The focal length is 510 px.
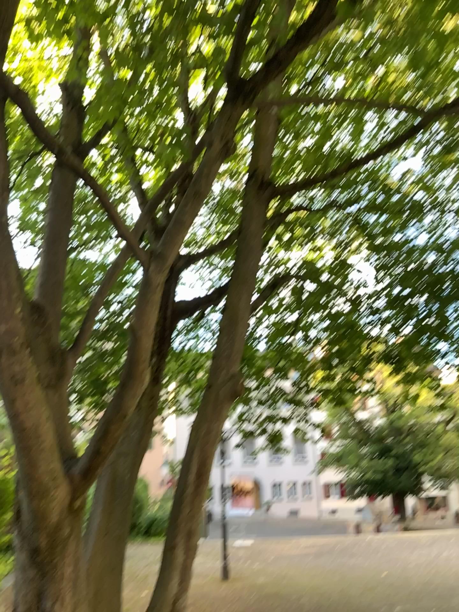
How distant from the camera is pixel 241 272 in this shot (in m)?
3.98

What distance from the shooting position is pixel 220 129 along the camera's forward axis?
107 inches

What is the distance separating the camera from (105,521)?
348 centimetres

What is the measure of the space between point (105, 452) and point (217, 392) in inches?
38.8

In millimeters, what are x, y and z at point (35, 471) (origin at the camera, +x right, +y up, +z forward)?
(-1118, -995, 2967)

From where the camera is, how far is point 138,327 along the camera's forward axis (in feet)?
9.33

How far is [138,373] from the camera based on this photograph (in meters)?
2.87

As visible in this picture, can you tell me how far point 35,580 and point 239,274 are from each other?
2485mm

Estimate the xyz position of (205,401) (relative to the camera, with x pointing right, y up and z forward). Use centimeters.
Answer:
(-17, -75, 378)

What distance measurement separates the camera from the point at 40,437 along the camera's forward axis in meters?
2.85

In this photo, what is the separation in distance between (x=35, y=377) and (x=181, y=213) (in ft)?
3.85

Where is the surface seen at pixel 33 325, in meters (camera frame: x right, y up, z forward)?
(-1.04, -0.14, 2.71)

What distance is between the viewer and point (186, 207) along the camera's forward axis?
2.77 m

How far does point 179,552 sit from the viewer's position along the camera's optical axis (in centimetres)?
361

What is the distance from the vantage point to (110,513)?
3525 mm
